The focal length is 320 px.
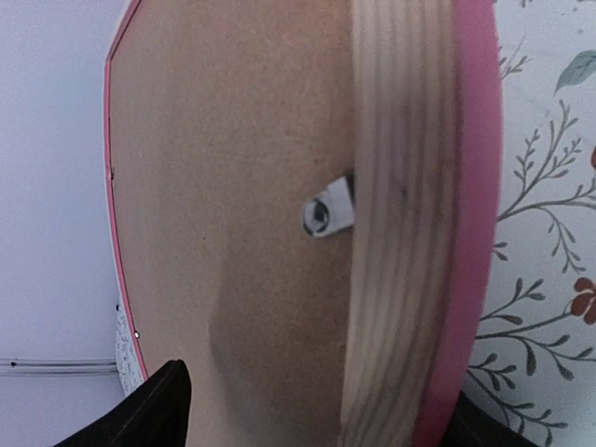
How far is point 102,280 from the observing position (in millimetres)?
586

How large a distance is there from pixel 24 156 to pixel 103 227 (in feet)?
0.692

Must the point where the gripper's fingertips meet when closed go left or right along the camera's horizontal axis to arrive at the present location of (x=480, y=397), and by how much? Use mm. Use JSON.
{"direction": "right", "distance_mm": 73}

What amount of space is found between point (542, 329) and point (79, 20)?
637 millimetres

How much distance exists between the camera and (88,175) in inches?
19.33

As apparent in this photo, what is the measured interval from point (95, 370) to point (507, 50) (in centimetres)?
91.8

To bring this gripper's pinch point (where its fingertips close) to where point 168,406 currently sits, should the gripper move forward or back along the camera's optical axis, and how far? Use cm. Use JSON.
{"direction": "back", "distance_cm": 1.8}

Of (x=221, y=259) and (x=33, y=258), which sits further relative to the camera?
(x=33, y=258)

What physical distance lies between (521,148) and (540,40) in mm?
49

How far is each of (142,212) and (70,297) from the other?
1.904 ft

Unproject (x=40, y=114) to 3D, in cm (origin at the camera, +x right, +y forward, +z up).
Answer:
(-42.8, 39.4, 17.6)

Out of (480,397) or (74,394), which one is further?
(74,394)

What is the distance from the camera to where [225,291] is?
4.08 inches

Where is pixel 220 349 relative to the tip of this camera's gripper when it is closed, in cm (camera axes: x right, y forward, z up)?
(-2.9, 1.9, 0.2)

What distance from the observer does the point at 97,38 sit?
39.7cm

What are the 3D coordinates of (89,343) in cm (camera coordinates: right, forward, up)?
(-49.9, 62.0, -30.2)

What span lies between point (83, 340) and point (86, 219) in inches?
12.72

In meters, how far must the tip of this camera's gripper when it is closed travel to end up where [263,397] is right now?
0.014

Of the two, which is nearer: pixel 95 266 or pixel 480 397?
pixel 480 397

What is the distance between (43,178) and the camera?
44.0 cm

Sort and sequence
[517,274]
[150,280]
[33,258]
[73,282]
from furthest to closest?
[73,282] → [33,258] → [150,280] → [517,274]

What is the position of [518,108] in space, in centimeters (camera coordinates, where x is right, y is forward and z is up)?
(8.7, 9.8, 4.3)

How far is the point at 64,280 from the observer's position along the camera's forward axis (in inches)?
21.00

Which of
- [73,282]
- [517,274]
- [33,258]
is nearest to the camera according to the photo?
[517,274]

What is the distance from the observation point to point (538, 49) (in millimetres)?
89

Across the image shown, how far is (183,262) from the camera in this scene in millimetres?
128

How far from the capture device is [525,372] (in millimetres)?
86
